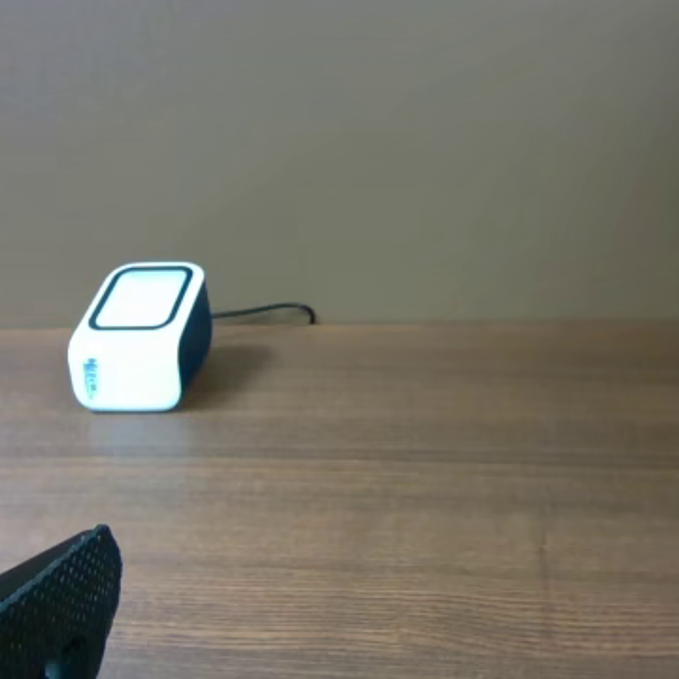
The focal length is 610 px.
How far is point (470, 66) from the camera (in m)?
0.54
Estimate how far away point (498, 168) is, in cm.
57.6
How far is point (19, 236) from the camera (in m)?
0.61
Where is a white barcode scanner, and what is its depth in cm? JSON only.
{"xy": [144, 332], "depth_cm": 48.2}
